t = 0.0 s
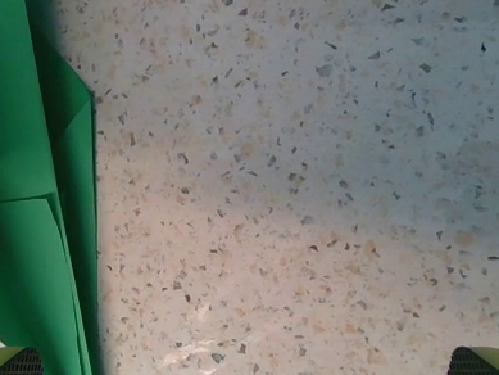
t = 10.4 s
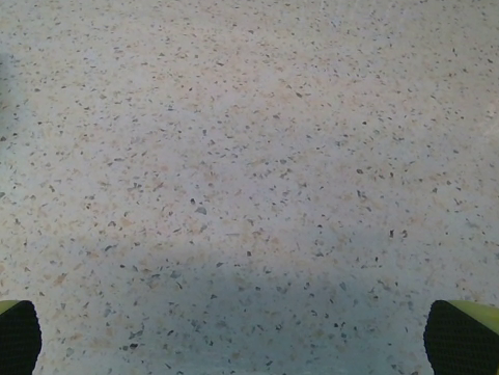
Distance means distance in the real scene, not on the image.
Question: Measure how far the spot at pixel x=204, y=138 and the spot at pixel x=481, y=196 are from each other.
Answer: 15.5 cm

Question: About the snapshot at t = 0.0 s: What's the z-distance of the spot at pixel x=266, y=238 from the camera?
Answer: 15.3 cm

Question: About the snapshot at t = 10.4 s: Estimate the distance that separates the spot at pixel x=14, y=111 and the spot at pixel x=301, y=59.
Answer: 18.8 cm

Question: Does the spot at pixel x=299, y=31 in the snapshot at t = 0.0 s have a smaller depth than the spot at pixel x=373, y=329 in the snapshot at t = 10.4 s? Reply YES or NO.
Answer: YES

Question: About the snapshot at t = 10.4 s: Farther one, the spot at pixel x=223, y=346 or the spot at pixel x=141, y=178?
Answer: The spot at pixel x=141, y=178

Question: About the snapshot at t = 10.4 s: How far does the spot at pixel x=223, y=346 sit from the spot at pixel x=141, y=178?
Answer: 9.3 cm

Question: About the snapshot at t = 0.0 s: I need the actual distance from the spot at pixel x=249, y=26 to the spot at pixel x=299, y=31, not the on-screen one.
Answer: 1.7 cm

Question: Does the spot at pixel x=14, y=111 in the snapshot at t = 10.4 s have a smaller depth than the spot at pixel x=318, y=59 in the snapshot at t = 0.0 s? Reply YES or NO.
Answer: NO

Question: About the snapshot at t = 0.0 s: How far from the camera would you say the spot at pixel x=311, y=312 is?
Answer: 14.7 cm

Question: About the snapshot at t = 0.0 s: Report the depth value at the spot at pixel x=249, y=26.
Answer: 15.4 cm

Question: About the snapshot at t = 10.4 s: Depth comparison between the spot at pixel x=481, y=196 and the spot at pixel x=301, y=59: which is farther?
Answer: The spot at pixel x=301, y=59

